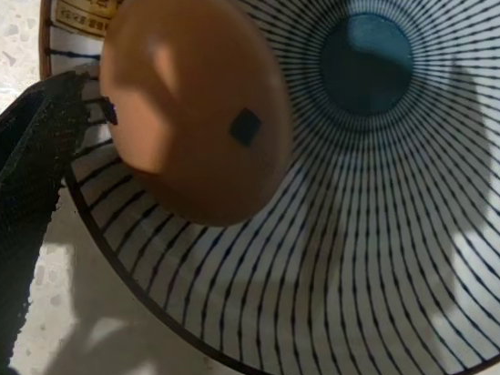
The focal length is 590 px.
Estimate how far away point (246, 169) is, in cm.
12.5
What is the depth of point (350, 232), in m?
0.172
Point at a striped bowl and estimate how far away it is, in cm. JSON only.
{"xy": [488, 239], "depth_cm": 18.0}
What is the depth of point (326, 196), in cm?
17.0
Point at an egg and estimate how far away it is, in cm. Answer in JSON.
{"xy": [197, 98], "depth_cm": 11.7}
